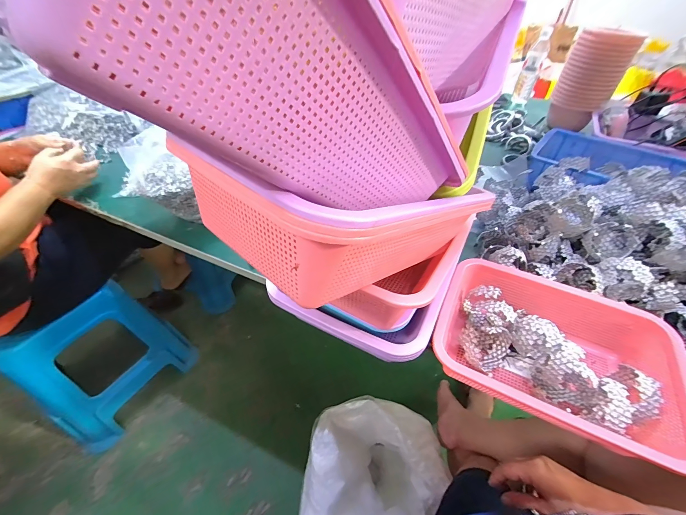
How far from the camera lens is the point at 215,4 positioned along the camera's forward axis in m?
0.10

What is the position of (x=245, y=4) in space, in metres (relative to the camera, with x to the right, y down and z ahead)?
(-0.032, -0.083, 0.099)

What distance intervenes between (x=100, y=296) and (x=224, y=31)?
3.163ft

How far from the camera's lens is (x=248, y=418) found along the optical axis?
3.341 feet

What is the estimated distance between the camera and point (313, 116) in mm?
141

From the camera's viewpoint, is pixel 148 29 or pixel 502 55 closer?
pixel 148 29

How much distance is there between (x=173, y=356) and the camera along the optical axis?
40.71 inches

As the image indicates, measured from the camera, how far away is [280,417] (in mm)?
1027

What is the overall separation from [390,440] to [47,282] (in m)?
0.85

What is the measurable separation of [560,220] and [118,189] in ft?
2.90

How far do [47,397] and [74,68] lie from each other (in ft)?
3.45

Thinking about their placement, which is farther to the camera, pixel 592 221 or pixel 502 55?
pixel 592 221

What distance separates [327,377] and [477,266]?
0.82 m

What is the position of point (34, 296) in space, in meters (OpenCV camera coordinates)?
(-0.682, 0.085, 0.667)

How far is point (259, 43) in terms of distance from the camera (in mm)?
109

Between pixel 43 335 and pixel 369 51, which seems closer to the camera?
pixel 369 51

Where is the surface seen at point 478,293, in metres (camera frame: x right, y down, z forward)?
(0.194, 0.052, 0.433)

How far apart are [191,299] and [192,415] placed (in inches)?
20.08

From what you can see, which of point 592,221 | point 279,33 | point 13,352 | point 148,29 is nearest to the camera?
point 148,29

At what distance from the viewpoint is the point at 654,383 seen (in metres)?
0.34

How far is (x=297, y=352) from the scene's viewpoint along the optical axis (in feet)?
3.82

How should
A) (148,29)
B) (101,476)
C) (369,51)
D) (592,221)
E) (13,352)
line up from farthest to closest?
(101,476)
(13,352)
(592,221)
(369,51)
(148,29)

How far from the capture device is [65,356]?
107.5 centimetres
